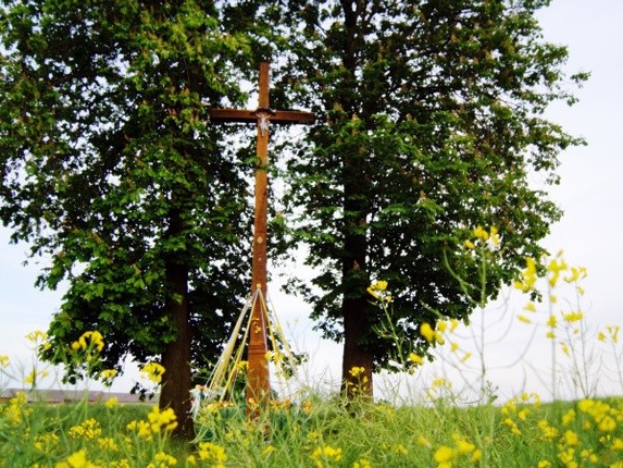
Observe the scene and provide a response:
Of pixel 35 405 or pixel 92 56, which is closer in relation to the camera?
pixel 35 405

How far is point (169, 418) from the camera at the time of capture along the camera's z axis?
3.09 meters

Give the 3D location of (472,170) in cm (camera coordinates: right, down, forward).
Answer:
(343, -136, 1325)

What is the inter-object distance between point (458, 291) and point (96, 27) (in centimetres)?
892

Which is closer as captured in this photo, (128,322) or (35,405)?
(35,405)

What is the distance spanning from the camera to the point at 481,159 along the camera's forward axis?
12.8 metres

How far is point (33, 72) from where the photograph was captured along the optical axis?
12509 millimetres

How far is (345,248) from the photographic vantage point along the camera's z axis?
13.1 m

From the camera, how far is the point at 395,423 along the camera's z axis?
4495 millimetres

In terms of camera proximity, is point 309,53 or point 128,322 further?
point 309,53

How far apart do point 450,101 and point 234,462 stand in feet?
37.8

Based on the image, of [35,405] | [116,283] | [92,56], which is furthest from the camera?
[92,56]

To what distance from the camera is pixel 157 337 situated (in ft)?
38.2

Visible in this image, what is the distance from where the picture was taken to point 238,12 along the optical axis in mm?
14410

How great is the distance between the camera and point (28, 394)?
3.14m

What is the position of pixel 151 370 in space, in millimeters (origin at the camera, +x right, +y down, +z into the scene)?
(-903, 774, 3635)

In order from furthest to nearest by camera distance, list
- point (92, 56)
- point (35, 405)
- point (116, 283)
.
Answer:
point (92, 56)
point (116, 283)
point (35, 405)

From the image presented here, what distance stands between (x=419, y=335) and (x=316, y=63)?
260 inches

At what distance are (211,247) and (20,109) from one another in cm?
431

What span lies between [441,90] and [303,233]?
5.26 metres

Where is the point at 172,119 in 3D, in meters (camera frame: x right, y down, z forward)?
(-2.64, -2.18, 12.17)

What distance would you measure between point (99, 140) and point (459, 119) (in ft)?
24.2

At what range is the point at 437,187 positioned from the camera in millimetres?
12601
